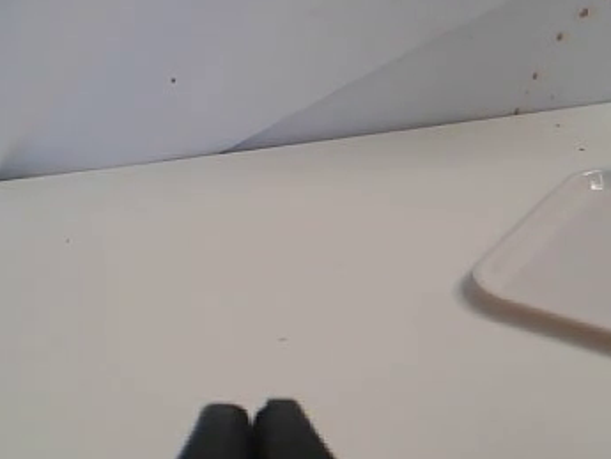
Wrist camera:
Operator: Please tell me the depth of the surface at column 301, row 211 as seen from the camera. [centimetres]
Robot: That's 62.2 centimetres.
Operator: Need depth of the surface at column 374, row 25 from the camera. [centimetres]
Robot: Maybe 70.0 centimetres.
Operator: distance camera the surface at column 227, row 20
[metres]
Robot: Looks like 0.678 metres.
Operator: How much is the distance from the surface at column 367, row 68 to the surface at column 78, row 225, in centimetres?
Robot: Straight line: 26.6 centimetres.
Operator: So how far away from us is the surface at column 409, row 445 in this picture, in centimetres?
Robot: About 40.1 centimetres.
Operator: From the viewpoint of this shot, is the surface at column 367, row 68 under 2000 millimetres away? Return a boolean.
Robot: true
